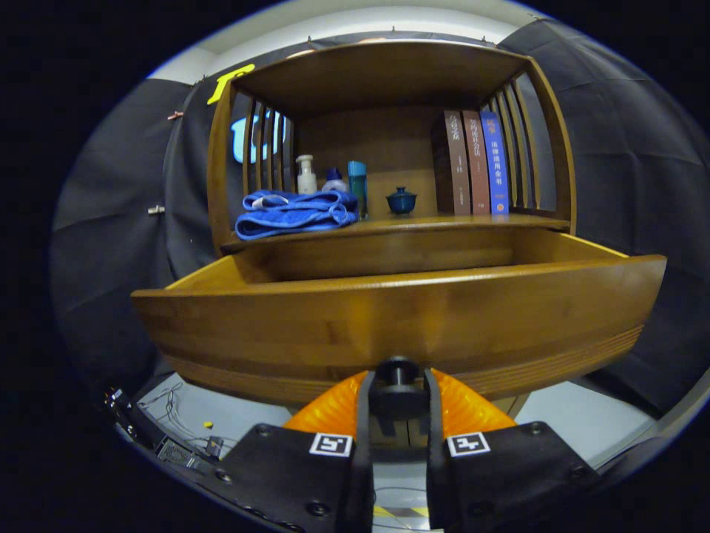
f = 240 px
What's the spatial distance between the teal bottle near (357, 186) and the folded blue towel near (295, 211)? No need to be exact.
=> around 20 centimetres
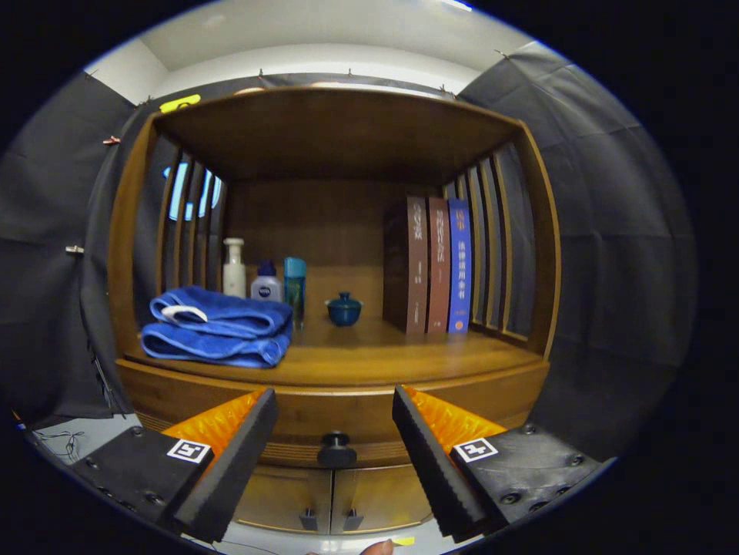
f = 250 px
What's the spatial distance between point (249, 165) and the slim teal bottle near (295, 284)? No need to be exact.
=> around 32 centimetres
